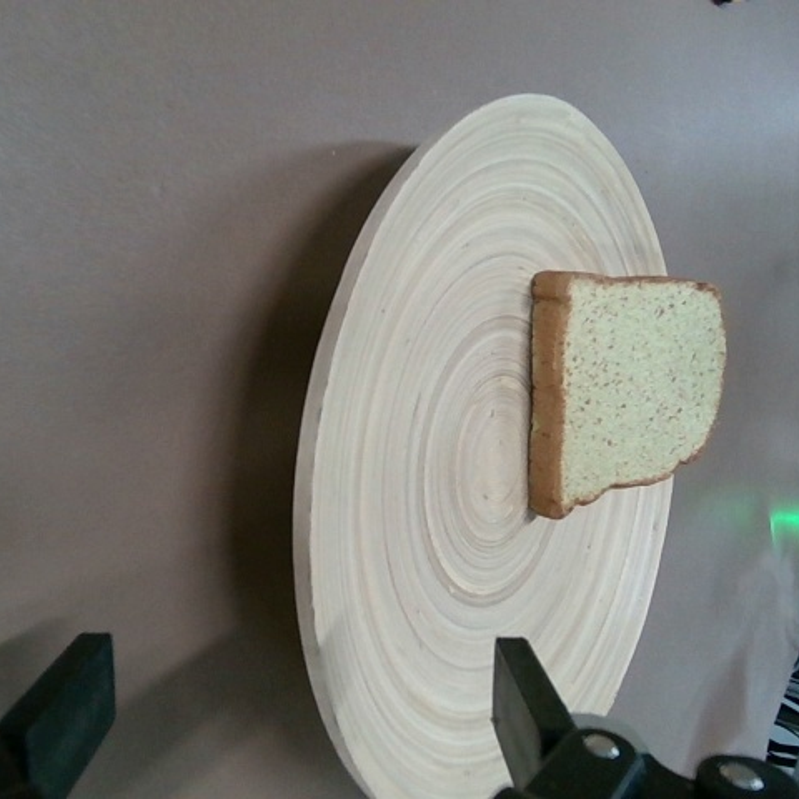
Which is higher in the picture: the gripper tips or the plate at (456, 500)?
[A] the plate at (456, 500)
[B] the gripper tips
[A] the plate at (456, 500)
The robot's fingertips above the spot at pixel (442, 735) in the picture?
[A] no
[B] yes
[B] yes
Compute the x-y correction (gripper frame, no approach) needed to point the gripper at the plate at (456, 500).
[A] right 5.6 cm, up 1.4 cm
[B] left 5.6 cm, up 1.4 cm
[A] right 5.6 cm, up 1.4 cm
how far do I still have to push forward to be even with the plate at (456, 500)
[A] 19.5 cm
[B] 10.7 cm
[B] 10.7 cm
